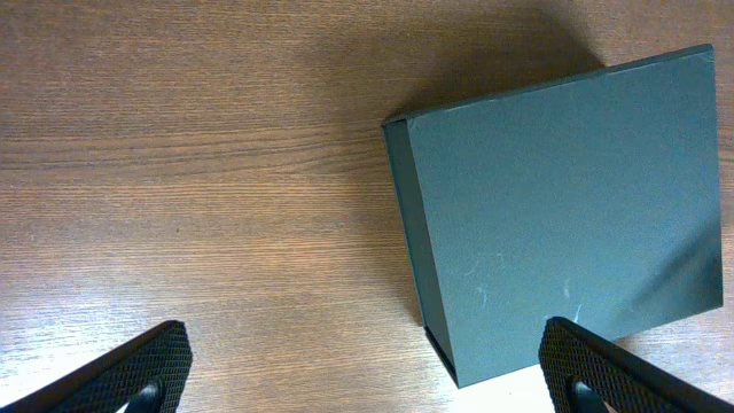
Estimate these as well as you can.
Q1. Let me check the distance from the spot at pixel [142, 28] to the lid at [562, 207]. (in millimeters) A rough figure will do. Just the number.
A1. 311

Q2. What's the 3D distance the spot at pixel [633, 247] to the spot at pixel [690, 233]? (in millimeters) A rough figure will do. Just the number.
A2. 44

Q3. 100 mm: is the lid at [562, 207] farther than that from the camera? (yes/no)
A3. Yes.

Q4. Give me the depth of the spot at pixel [555, 230]. (in millimeters) A rough figure will do. Just the number.
A4. 237

Q5. Tell me the distance from the viewpoint to the spot at pixel [669, 255]. (in millimeters) A rough figure will do. Just the number.
A5. 251

Q6. Work out how far the spot at pixel [690, 233] is from the camera's viewpoint. (in millimeters) A rough figure will do. Just the number.
A6. 251

